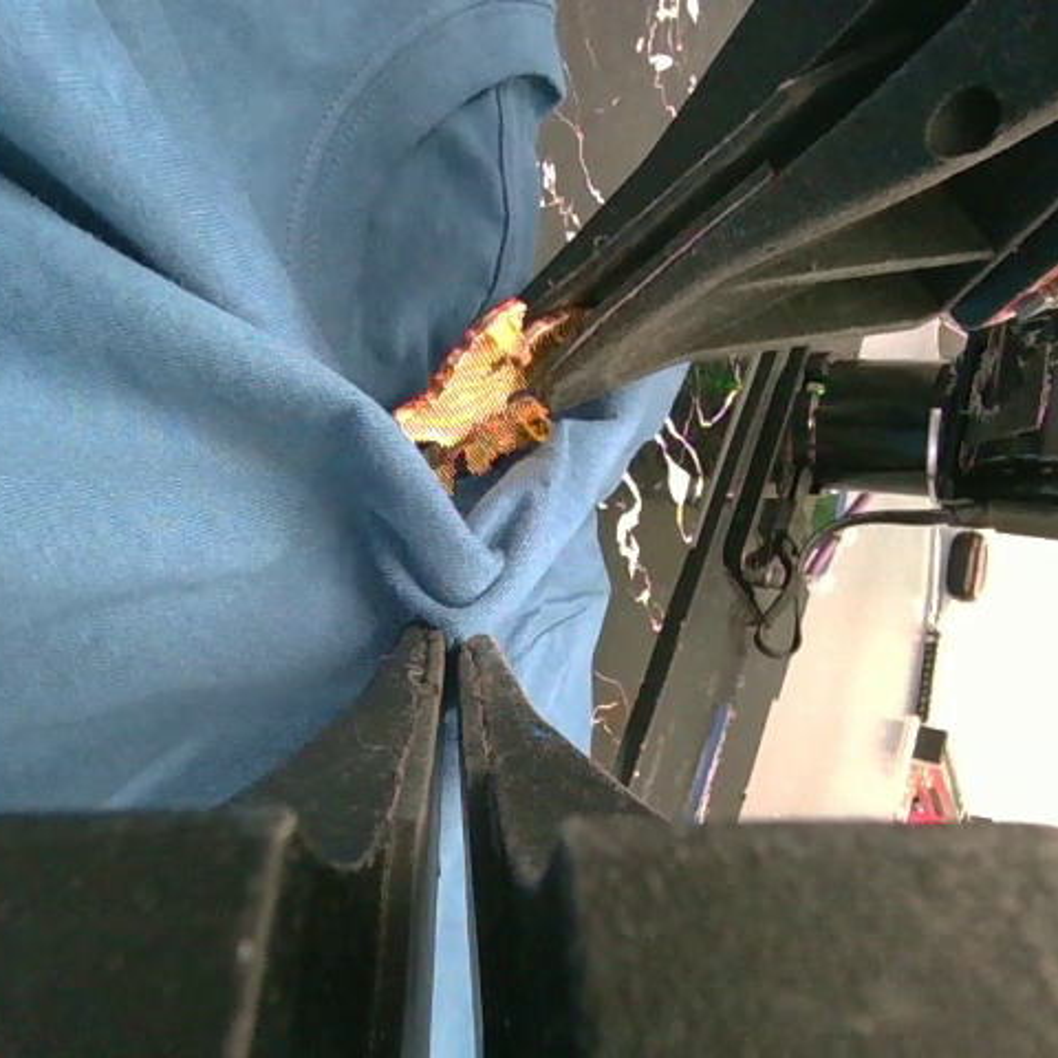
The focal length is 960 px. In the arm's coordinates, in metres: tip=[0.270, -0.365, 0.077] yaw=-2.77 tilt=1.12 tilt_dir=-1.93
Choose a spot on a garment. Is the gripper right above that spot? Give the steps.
Garment: at (23, 270)
Spot straight below the gripper: (228, 609)
Gap right in the image: about -0.047 m
Gap up in the image: about 0.056 m
Image right, in the arm's axes = (cos(yaw), sin(yaw)) = (cos(-2.77), sin(-2.77)) = (-0.932, -0.363)
Image up, in the arm's axes = (-sin(yaw), cos(yaw)) = (0.363, -0.932)
Move = gap right * image right + gap up * image up = -0.047 * (-0.932, -0.363) + 0.056 * (0.363, -0.932) = (0.064, -0.035) m
Goal = tip + move = (0.270, -0.365) + (0.064, -0.035) = (0.334, -0.400) m
Distance to move = sqrt(0.064^2 + (-0.035)^2) = 0.073 m
Lined up (within 0.02 m)? 0.073 >= 0.02, so no
